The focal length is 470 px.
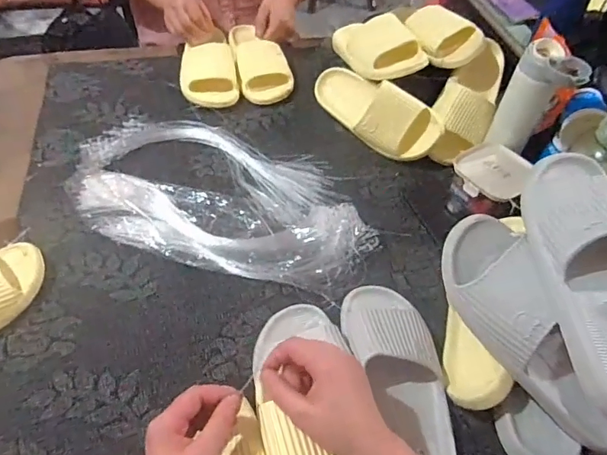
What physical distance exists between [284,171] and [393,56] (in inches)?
10.55

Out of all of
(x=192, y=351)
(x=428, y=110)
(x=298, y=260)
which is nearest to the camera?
(x=192, y=351)

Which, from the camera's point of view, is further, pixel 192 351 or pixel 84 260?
pixel 84 260

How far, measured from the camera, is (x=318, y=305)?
23.83 inches

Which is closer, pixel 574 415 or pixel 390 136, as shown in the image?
pixel 574 415

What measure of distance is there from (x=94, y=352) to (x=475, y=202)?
559mm

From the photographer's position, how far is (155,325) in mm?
590

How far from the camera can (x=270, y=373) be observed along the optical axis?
1.415 ft

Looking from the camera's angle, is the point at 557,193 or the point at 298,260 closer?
the point at 557,193

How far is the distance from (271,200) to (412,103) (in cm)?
28.2

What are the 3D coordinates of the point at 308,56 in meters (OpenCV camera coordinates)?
(0.012, -0.363, 0.975)

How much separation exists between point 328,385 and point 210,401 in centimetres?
11.3

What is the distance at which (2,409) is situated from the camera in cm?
52.0

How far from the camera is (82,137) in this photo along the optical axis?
2.599 feet

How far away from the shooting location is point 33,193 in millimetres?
712

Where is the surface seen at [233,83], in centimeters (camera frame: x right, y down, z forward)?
(-13.1, -27.4, 87.7)

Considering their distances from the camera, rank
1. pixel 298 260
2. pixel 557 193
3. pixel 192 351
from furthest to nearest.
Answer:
1. pixel 298 260
2. pixel 192 351
3. pixel 557 193

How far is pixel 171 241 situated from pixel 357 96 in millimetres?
416

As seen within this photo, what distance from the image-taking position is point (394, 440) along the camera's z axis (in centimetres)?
42.4

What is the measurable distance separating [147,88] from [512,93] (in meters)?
0.641

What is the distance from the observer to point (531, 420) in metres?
0.506

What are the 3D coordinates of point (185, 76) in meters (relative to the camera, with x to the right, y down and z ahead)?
(-0.220, -0.285, 0.875)

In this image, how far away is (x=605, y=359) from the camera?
40.1 centimetres
